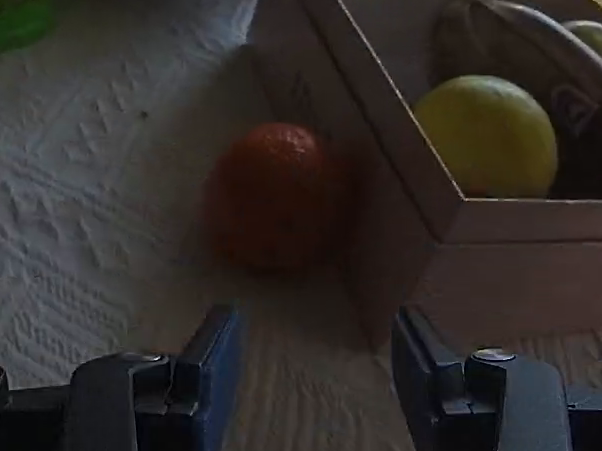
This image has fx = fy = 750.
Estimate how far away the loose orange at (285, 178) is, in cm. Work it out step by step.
Real span: about 5.1 cm
Edge pixels: (261, 274), (299, 125)
Apparent span = sqrt((299 - 261)^2 + (274 - 125)^2) = 154 px
Depth = focal length * real span / apparent span = 750 * 5.1 / 154 = 24.8 cm
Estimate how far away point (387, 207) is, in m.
0.236
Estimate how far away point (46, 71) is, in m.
0.309
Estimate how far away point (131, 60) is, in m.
0.336
